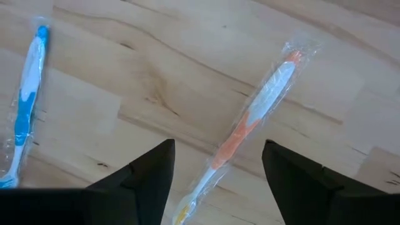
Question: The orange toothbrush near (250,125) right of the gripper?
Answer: yes

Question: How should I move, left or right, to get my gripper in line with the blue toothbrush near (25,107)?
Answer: left

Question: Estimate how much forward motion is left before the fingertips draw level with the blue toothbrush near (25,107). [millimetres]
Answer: 91 mm

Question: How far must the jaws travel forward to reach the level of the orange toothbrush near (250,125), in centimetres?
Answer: 6.4 cm

